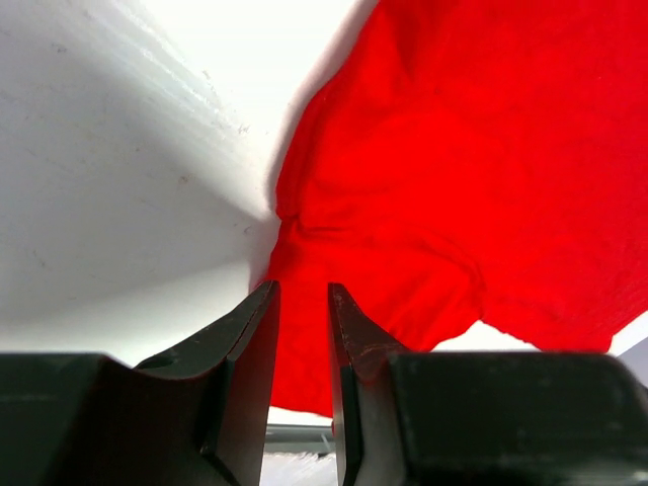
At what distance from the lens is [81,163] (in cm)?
11.2

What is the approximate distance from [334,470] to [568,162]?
0.373 meters

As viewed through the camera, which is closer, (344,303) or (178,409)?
(178,409)

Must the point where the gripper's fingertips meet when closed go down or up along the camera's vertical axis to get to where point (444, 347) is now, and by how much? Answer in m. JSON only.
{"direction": "down", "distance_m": 0.065}

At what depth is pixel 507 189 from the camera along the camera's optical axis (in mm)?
204

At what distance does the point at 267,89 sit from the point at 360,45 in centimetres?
3.0

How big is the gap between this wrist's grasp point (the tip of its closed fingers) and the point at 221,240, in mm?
37

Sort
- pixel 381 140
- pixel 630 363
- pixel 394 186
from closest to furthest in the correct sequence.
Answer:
1. pixel 381 140
2. pixel 394 186
3. pixel 630 363

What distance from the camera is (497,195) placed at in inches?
8.02

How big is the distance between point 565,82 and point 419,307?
0.460ft

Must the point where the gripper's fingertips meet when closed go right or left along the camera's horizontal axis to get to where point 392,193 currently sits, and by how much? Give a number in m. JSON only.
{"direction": "right", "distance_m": 0.037}

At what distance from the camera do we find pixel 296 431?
1.067 feet

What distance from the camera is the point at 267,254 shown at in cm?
16.7

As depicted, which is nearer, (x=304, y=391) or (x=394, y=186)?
(x=394, y=186)

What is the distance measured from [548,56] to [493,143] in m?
0.038

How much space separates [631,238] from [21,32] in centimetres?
39.3

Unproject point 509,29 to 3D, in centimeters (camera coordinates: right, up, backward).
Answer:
(6.6, 7.4, -13.5)

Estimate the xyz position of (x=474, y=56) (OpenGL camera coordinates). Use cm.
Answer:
(5.5, 6.7, -13.8)

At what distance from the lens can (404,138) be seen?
0.491 ft

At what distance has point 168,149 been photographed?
0.392 feet

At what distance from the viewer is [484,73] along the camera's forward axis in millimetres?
144

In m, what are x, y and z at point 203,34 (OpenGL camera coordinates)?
(-0.029, 0.055, -0.102)

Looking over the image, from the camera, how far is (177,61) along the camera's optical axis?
0.104 meters

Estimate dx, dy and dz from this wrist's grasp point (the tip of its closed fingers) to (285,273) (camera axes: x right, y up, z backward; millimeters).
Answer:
(-9, 5, -28)

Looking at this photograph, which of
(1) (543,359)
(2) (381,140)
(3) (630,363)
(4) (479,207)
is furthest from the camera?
(3) (630,363)

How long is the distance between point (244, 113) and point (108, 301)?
0.292 ft

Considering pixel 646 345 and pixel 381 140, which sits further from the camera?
pixel 646 345
